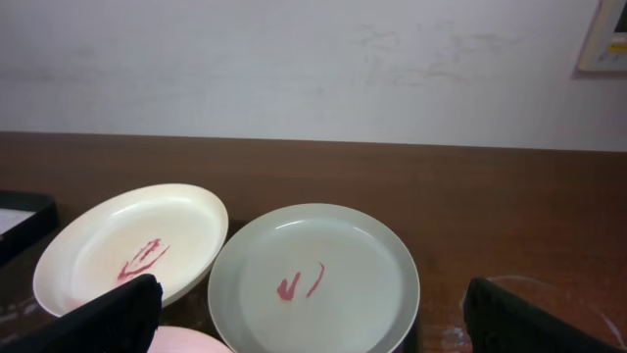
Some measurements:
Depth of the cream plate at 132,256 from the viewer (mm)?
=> It's 344 mm away.
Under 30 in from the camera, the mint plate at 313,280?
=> yes
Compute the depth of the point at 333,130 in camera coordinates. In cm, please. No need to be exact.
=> About 63 cm.
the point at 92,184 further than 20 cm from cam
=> yes
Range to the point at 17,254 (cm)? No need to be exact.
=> The depth is 35 cm.
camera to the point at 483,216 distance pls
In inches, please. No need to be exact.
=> It's roughly 16 in from the lens.
